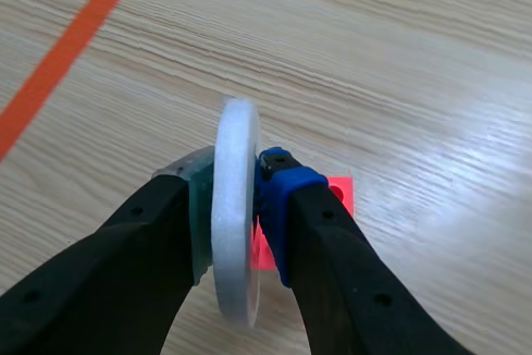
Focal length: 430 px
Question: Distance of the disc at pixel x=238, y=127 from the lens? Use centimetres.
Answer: 9.8 cm

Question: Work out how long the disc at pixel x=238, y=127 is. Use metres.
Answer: 0.053 m

